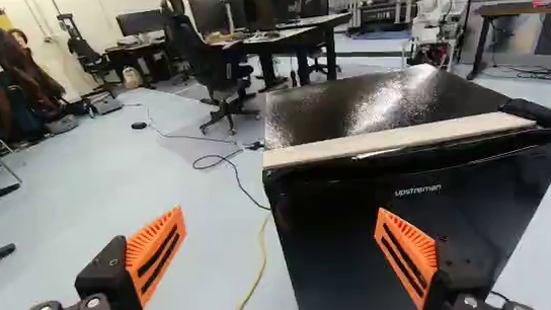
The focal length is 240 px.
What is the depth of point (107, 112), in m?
4.024
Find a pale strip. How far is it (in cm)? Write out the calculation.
Location: (471, 126)
Endpoints: (263, 160), (522, 118)
Span in pixels = sqrt((522 - 263)^2 + (160 - 118)^2) = 262 px
True span: about 41.6 cm
Depth = focal length * true span / span in pixels = 240 * 41.6 / 262 = 38.1 cm
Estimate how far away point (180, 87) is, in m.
4.482
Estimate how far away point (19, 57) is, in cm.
260.1
